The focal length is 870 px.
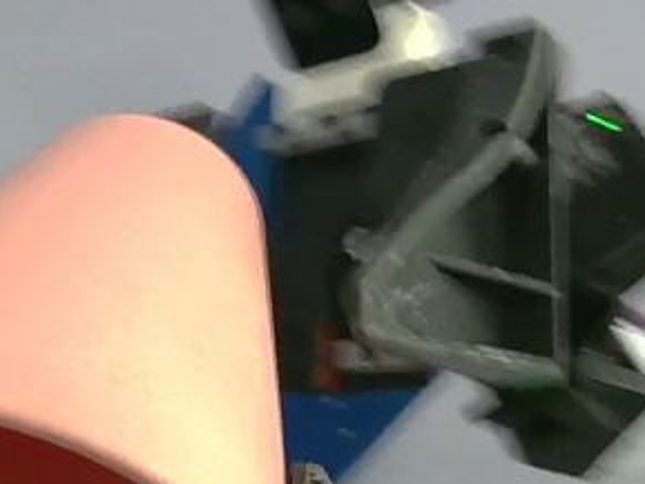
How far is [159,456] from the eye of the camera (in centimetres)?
8.9

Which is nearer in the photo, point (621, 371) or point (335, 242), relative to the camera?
point (335, 242)

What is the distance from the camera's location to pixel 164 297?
11.7 centimetres

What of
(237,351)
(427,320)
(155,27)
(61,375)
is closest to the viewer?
(61,375)

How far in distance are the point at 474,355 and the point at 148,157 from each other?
9.5 centimetres

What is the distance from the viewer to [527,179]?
24.7 centimetres

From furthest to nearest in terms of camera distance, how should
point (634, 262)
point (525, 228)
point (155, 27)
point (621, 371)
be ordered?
point (155, 27) > point (621, 371) > point (634, 262) > point (525, 228)

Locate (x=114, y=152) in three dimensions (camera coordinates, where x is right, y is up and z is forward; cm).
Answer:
(-3.9, 1.6, 16.6)

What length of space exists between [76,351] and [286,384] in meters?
0.183

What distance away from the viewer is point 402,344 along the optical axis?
0.192 metres

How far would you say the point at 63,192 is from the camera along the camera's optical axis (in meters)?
0.140

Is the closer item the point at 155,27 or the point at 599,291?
the point at 599,291

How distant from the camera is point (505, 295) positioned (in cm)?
23.4

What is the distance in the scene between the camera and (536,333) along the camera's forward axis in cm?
23.6

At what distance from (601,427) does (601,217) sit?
97mm

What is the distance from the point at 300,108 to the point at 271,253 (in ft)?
0.184

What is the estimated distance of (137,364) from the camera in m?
0.100

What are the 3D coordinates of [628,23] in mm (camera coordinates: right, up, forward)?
(242, 171, 728)

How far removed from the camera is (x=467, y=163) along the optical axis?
22.4 cm

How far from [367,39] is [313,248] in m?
0.077

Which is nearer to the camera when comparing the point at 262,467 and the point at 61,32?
the point at 262,467

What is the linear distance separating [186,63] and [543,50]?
61.4 cm

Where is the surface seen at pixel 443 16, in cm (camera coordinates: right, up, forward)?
(10.0, 18.6, 76.4)
